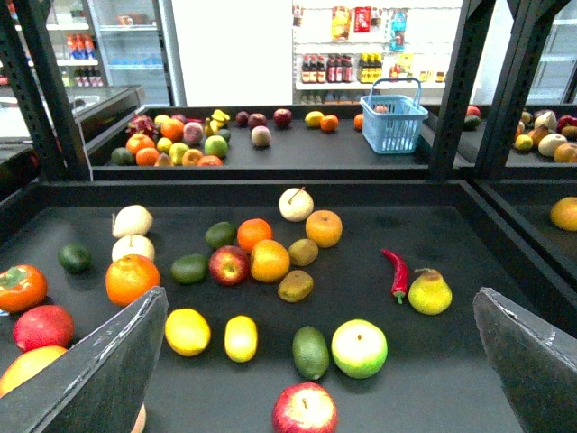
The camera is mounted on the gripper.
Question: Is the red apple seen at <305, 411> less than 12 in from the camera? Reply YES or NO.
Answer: NO.

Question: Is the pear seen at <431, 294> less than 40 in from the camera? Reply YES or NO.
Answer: YES.

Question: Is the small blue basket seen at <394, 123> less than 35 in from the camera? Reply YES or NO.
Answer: NO.

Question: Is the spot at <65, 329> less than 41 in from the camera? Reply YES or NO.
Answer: YES.

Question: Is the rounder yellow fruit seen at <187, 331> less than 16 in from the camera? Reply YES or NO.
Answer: NO.

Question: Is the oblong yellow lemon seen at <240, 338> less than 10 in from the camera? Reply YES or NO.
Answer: NO.

